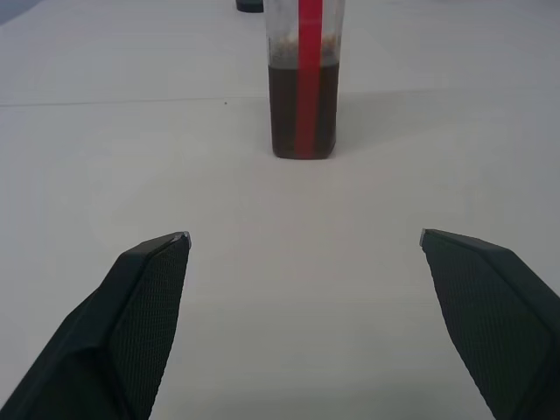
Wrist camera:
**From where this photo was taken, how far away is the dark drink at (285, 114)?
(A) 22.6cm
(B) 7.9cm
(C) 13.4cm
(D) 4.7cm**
A

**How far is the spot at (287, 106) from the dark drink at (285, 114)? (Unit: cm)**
0.5cm.

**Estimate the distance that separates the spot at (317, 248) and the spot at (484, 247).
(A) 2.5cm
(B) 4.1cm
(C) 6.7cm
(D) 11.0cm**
D

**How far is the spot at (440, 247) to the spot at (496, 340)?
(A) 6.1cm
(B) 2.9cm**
B

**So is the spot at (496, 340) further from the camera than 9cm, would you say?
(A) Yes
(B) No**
B

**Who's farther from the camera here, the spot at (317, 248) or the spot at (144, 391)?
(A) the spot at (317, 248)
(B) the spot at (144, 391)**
A

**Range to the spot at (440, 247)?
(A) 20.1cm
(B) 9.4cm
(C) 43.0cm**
B

